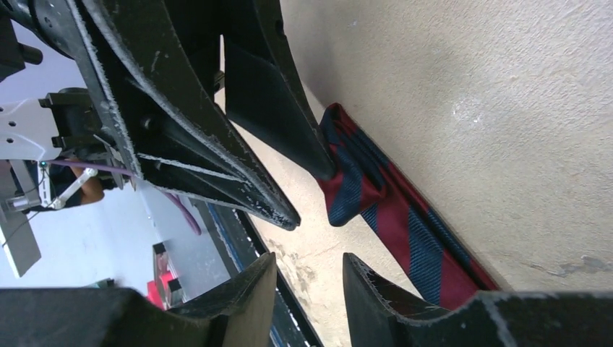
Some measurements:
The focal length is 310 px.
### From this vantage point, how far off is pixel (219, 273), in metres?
approx. 0.478 m

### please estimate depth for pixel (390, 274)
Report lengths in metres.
approx. 0.198 m

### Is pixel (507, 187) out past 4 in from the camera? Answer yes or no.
yes

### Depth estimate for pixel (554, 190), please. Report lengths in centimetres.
approx. 11.6 cm

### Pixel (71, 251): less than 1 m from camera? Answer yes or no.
no

